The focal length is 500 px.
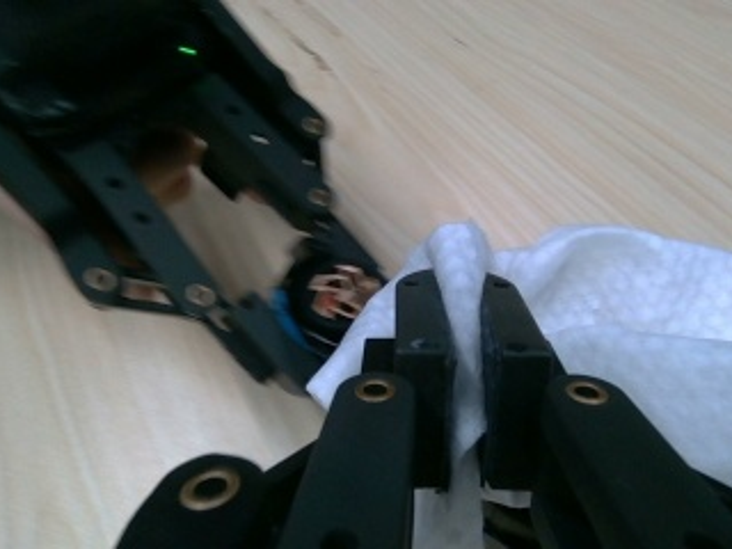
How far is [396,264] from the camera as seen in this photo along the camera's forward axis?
0.694 ft

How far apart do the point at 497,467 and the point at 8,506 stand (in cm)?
17.3

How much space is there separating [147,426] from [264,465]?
4.6cm

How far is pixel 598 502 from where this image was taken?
5.1 cm

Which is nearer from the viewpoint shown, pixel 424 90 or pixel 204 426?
pixel 204 426

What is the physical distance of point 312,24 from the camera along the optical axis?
1.080 feet

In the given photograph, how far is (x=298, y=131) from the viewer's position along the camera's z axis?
154mm

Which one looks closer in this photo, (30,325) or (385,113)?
(30,325)

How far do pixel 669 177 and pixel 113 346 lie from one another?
0.254 m

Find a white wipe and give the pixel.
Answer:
[653, 332]

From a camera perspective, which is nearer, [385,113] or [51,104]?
[51,104]

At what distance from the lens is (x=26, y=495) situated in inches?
6.78

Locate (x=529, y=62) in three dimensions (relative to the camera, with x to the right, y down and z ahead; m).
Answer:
(0.096, -0.124, 0.284)

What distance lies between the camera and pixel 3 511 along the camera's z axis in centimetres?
17.0

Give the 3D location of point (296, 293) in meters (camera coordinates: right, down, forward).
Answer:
(-0.019, 0.005, 0.142)

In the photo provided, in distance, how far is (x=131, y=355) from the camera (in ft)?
0.651

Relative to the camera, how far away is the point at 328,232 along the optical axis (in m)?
0.147

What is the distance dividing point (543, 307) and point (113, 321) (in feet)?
0.551
